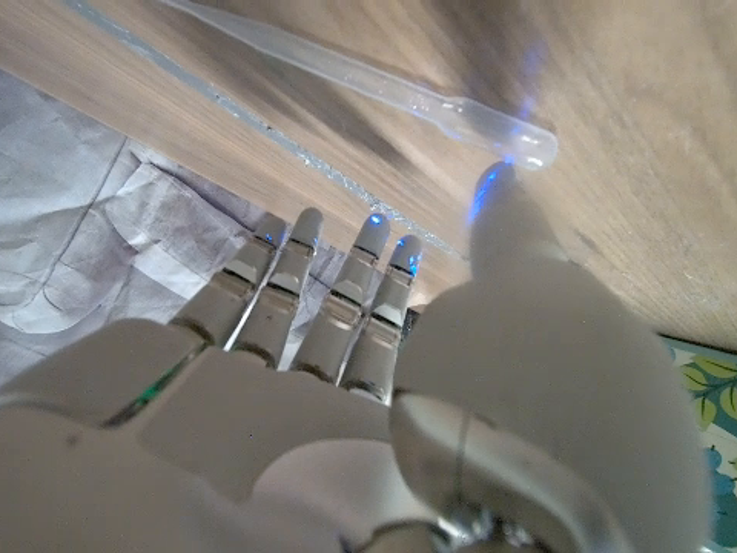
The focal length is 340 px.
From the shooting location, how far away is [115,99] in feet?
0.839

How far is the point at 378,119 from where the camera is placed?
15.4 centimetres

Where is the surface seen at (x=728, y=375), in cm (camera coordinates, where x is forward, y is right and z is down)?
(28.1, 26.3, 6.8)

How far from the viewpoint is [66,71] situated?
24.0 centimetres

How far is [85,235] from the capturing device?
0.356m

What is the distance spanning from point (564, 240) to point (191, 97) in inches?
9.20

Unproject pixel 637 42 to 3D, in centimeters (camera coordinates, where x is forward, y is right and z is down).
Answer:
(8.8, 6.1, -5.0)

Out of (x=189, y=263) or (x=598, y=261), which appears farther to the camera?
(x=189, y=263)

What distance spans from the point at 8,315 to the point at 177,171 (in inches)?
8.92

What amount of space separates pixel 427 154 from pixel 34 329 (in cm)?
43.4

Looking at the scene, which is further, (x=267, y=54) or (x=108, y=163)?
(x=108, y=163)

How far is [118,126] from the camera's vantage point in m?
0.336

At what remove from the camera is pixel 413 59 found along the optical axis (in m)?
0.115

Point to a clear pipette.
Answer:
(327, 66)

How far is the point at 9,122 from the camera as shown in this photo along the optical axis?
312 millimetres

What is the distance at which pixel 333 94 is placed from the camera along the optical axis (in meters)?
0.149

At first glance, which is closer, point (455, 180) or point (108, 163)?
point (455, 180)

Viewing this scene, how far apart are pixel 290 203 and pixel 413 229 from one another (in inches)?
5.96
